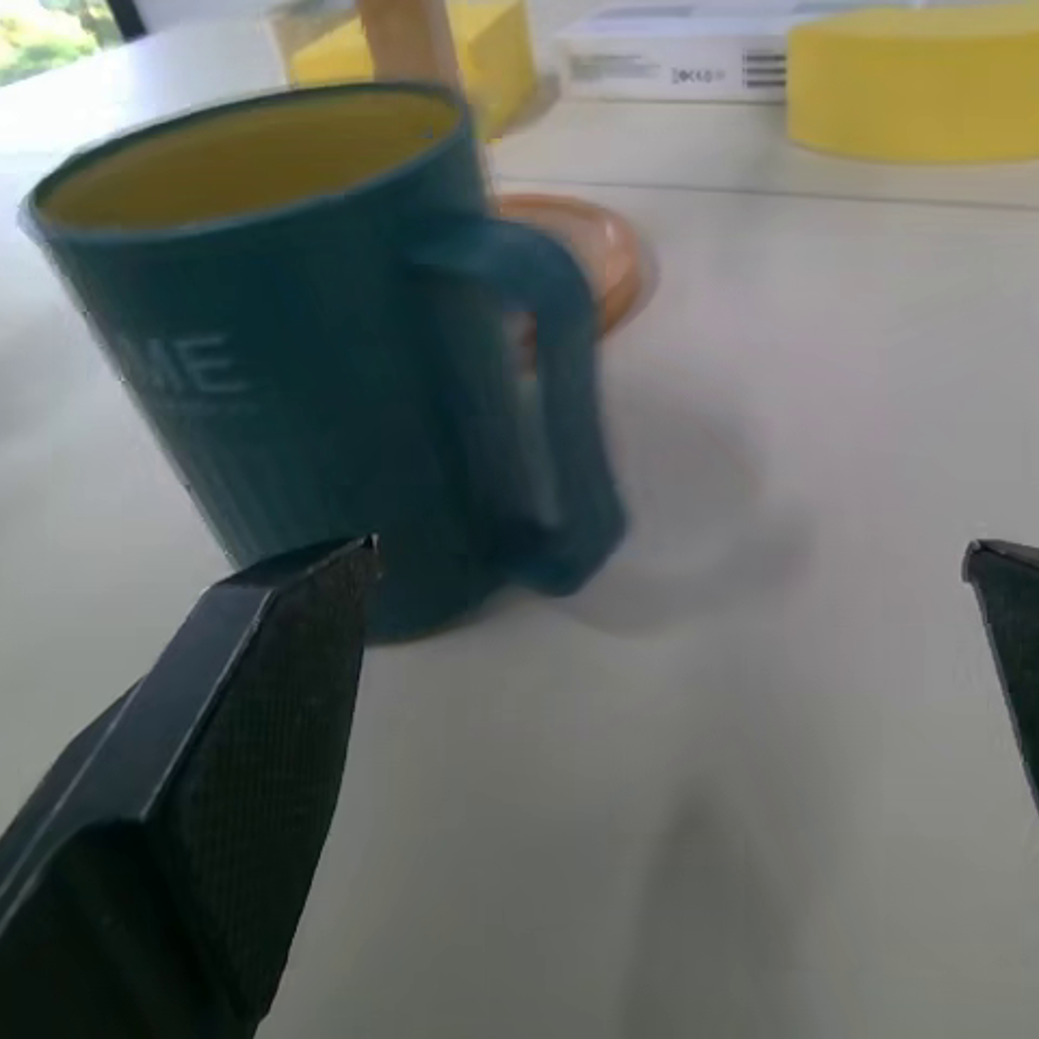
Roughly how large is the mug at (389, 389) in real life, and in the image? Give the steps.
Actual size ≈ 11.4 cm
Edge pixels: (217, 106), (506, 581)
Size in the image = √((506 − 217)² + (581 − 106)²) = 556 px
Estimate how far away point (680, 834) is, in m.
0.141
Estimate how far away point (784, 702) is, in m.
0.156
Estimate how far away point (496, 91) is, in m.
0.431
